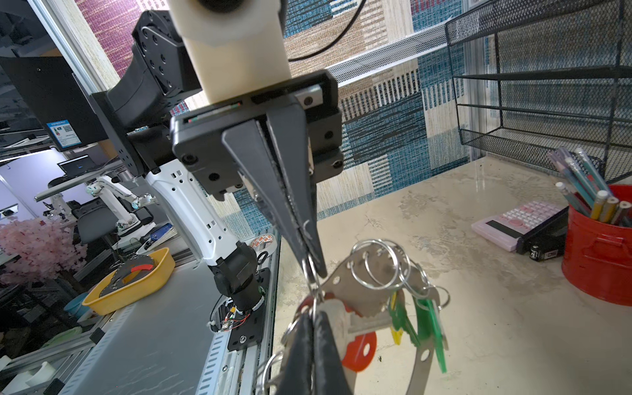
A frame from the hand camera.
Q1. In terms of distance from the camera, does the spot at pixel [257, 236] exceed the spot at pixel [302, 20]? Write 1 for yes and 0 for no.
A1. 1

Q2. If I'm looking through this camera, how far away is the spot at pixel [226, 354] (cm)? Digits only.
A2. 43.4

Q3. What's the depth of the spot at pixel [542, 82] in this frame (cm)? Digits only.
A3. 51.6

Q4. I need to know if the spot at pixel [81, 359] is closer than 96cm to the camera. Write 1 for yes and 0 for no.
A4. 1

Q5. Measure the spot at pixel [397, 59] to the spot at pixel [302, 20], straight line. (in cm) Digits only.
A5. 27.6

